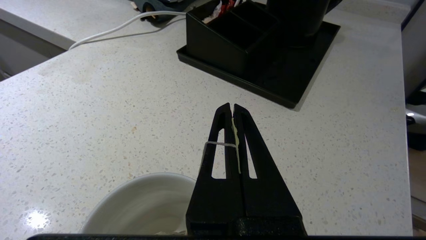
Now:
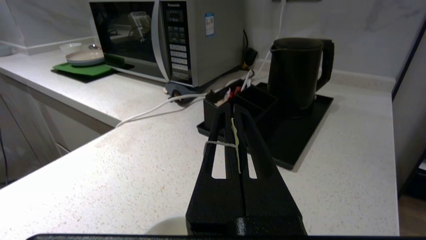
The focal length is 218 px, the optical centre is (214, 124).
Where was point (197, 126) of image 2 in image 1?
[177, 51]
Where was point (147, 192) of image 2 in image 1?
[113, 134]
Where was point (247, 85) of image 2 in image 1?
[243, 0]
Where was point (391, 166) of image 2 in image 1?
[401, 107]
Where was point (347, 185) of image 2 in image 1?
[355, 128]
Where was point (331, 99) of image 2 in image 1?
[338, 28]
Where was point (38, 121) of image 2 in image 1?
out of view
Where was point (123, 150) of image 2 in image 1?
[79, 79]
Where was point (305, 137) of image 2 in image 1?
[308, 70]
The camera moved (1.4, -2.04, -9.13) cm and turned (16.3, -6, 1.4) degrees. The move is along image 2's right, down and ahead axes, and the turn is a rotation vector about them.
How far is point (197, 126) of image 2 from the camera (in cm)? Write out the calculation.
In image 1: (177, 51)
Lens distortion: small
Without the rotation = (177, 51) rotated by (-16.3, 6, -1.4) degrees = (201, 117)
Disparity in y = 117 − 126 = -9 px, too small to triangulate
Depth by eye ≈ 52.7 cm
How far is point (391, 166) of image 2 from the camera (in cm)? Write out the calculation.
In image 1: (401, 107)
Lens distortion: small
Without the rotation = (401, 107) rotated by (-16.3, 6, -1.4) degrees = (449, 166)
Disparity in x = 449 − 391 = 58 px
Pixels from centre = 449 − 214 = 235 px
Depth = (focal length × move right − pixels from centre × move ahead) / disparity = (218 × 1.4 − 235 × (-9.13)) / 58 = (305.2 − (-2145.55)) / 58 = 2450.75 / 58 = 42.3 cm
